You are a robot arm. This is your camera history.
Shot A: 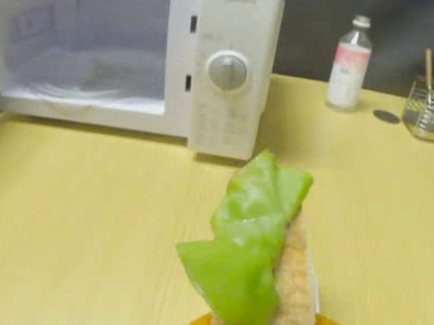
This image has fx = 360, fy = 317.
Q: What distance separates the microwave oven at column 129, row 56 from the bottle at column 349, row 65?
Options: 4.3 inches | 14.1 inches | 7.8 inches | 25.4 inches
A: 14.1 inches
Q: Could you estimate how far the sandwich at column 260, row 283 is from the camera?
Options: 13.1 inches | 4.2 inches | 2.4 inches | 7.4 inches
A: 4.2 inches
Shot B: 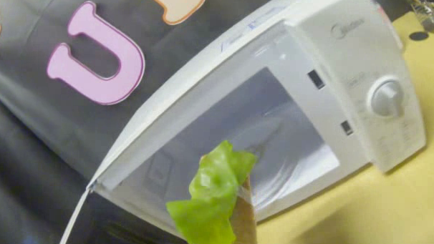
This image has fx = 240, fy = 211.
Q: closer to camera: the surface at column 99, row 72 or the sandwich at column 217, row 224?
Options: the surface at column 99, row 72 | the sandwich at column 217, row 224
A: the sandwich at column 217, row 224
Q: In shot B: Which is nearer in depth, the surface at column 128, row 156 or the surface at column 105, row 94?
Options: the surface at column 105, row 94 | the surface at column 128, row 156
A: the surface at column 128, row 156
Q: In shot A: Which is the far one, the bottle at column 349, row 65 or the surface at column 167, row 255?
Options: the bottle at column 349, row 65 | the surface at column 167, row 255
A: the bottle at column 349, row 65
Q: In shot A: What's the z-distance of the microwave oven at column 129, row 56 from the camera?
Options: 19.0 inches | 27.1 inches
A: 19.0 inches
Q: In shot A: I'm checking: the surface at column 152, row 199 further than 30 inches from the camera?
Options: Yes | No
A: No
